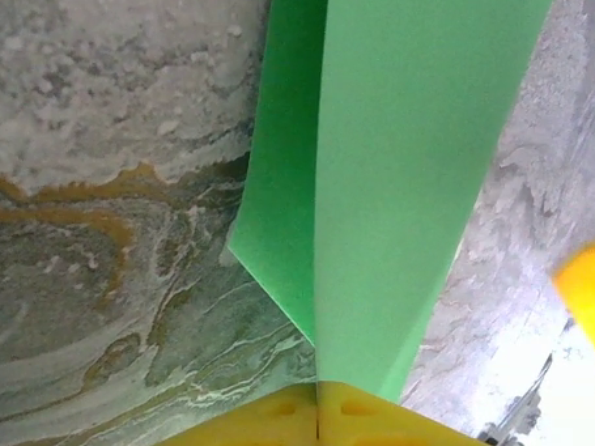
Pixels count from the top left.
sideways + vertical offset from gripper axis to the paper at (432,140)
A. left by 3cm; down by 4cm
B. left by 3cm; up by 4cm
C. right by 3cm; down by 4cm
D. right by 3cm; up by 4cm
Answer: D
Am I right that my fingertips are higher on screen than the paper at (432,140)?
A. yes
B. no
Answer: B
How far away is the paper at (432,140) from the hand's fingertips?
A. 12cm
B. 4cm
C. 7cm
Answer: C
